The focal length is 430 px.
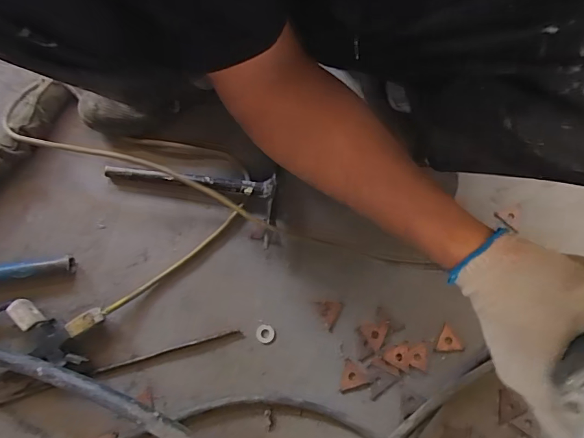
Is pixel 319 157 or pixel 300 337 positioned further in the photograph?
pixel 300 337

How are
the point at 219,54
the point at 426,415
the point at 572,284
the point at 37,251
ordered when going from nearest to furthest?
the point at 572,284 → the point at 219,54 → the point at 426,415 → the point at 37,251

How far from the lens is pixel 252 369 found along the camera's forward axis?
554 millimetres

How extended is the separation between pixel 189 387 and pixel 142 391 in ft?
0.187

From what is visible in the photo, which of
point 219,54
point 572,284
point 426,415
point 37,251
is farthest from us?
point 37,251

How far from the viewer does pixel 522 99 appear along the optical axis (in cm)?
28.5

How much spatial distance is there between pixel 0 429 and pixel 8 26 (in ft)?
1.636

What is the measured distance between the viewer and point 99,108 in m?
0.607

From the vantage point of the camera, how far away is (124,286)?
0.581 m

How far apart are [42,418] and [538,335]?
564mm

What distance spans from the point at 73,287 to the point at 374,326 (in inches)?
15.91

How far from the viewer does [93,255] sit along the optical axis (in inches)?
23.20

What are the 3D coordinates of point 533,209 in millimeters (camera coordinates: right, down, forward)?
(380, -14, 666)

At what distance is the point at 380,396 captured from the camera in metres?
0.553

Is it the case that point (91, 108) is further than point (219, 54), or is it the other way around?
point (91, 108)

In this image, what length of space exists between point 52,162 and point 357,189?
0.510 metres

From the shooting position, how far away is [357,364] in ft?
1.844

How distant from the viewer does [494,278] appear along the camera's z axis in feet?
0.879

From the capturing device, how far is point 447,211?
0.293 m

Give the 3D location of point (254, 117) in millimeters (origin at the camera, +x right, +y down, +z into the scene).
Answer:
(-29, -77, 328)

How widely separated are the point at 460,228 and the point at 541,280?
0.192 ft

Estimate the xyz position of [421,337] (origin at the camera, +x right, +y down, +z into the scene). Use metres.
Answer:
(0.176, 0.160, 0.576)
